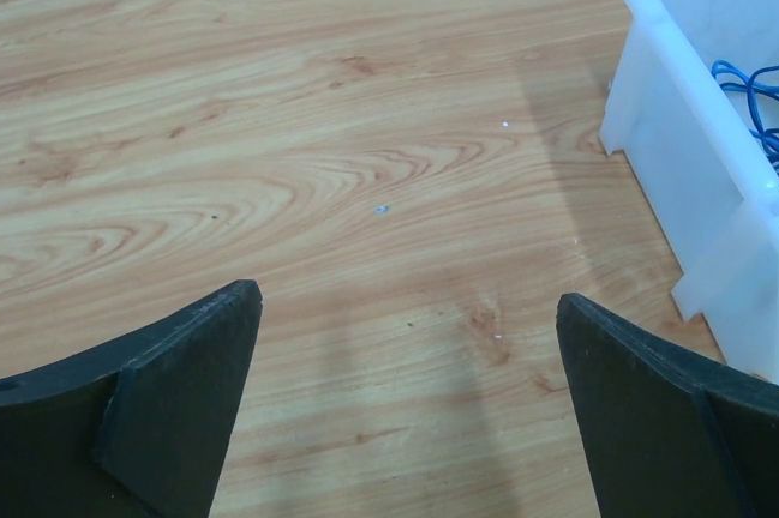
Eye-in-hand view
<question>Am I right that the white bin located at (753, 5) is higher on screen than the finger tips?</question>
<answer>yes</answer>
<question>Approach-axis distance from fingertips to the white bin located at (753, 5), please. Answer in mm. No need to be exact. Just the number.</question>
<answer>148</answer>
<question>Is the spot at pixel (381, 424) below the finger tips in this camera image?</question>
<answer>yes</answer>
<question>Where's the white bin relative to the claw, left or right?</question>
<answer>right</answer>
